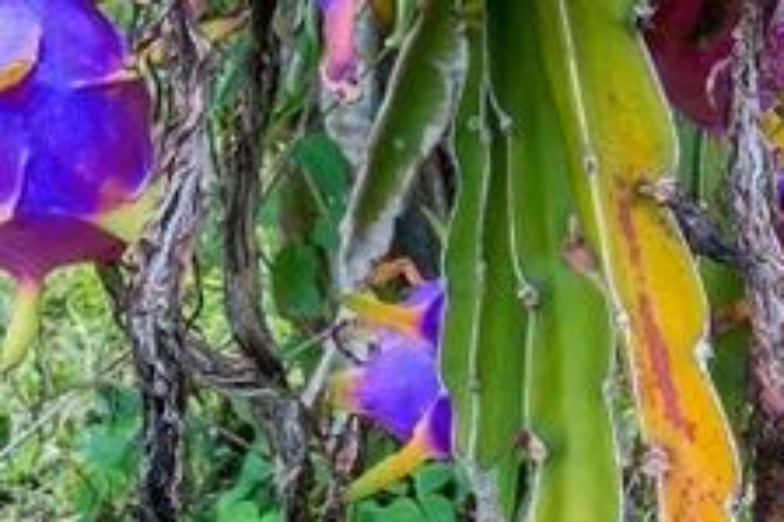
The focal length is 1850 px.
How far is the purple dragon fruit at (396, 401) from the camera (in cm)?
84.3
